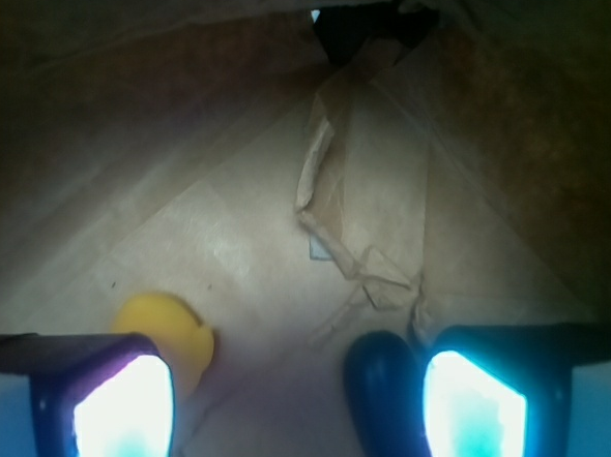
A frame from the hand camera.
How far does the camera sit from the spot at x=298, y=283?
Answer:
approx. 11.1 cm
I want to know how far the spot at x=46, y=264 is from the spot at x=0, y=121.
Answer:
approx. 4.5 cm
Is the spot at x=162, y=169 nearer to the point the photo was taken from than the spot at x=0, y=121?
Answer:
no
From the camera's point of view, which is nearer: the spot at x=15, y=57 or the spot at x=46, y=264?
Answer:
the spot at x=15, y=57
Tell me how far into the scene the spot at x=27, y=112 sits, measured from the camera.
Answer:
approx. 8.6 cm
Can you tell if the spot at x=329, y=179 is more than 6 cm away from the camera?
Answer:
yes
